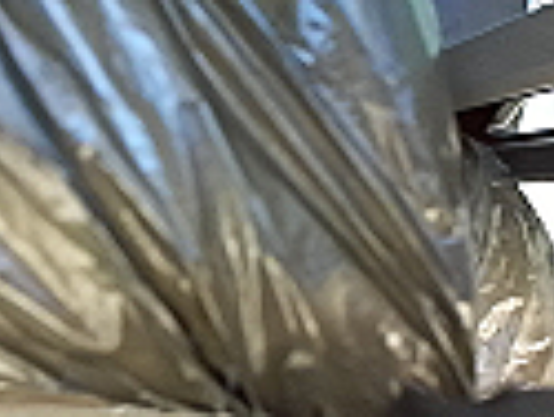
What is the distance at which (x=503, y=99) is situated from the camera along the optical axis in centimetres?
17.8

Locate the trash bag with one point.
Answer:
(183,224)

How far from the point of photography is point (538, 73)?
159 millimetres

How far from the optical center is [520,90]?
170 millimetres

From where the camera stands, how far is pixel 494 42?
6.72 inches

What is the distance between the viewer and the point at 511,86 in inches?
6.66
